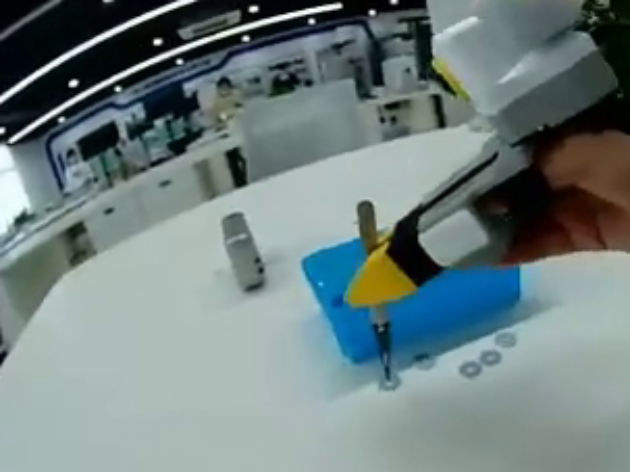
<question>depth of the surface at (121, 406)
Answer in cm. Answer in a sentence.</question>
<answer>The surface at (121, 406) sits 38.3 cm from the camera.</answer>
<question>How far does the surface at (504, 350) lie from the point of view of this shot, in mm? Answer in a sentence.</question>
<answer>From the lens, the surface at (504, 350) is about 287 mm away.</answer>
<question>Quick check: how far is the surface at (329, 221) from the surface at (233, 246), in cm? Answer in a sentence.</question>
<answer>distance from the surface at (329, 221) to the surface at (233, 246) is roughly 20.3 cm</answer>
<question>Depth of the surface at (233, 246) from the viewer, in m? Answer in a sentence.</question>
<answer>The distance from the camera to the surface at (233, 246) is 0.497 m.</answer>
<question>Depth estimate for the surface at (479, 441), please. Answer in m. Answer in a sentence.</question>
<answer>In this image, the depth of the surface at (479, 441) is roughly 0.220 m.</answer>
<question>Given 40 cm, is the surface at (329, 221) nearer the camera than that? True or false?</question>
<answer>False</answer>
